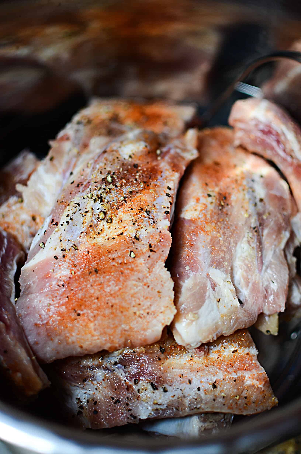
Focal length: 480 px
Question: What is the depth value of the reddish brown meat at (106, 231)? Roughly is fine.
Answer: roughly 21 cm

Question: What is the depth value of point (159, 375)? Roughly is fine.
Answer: roughly 21 cm

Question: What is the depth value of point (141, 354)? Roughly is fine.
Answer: roughly 21 cm

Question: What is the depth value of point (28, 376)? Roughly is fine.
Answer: roughly 20 cm

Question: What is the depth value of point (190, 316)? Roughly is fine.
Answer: roughly 21 cm

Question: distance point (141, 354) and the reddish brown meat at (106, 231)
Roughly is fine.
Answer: roughly 6 cm

